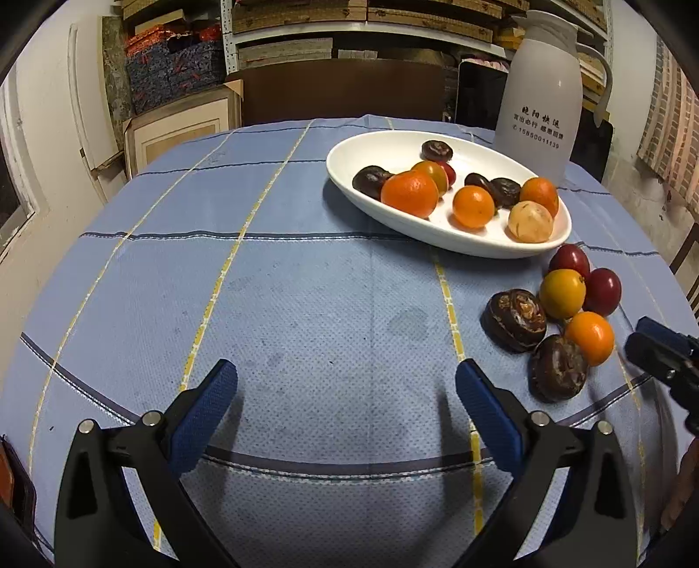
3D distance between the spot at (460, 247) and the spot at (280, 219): 6.0 inches
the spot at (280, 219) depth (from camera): 9.1 inches
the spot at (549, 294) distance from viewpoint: 5.8 inches
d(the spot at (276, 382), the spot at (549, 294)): 7.3 inches
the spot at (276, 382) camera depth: 5.2 inches
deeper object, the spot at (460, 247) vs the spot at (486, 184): the spot at (486, 184)
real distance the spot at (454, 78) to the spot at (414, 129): 29.2 inches
